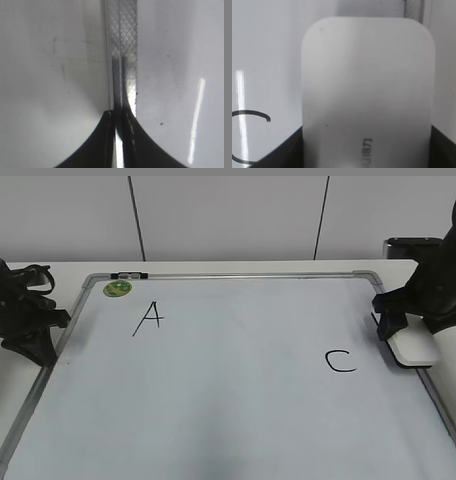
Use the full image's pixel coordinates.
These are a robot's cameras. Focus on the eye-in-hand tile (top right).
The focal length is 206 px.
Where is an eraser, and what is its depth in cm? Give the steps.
Position in the image: (366, 84)
Opposite edges: (302, 109), (430, 109)
Span in the image = 430 - 302 = 128 px
Real span ~ 6.0 cm
Depth = focal length * real span / span in the image = 206 * 6.0 / 128 = 9.7 cm
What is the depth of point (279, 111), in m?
0.160
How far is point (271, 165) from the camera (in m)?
0.075
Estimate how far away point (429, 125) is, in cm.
9.9
